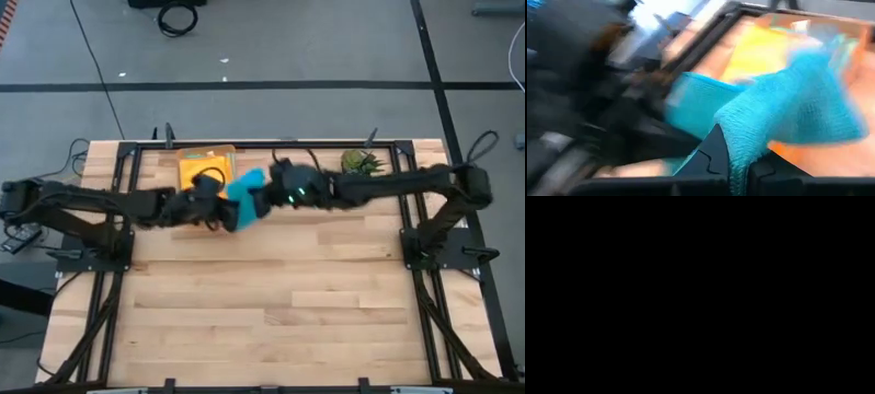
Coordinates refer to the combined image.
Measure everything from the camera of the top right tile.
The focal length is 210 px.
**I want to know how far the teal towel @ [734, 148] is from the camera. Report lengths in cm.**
approximately 7.9 cm

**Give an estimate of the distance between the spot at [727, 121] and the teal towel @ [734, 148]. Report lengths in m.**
approximately 0.017 m

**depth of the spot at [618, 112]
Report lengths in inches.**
approximately 6.2 in

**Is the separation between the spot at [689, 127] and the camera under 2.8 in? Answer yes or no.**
no

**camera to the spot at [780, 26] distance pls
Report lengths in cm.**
approximately 33.6 cm

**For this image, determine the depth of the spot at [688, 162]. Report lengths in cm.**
approximately 6.8 cm

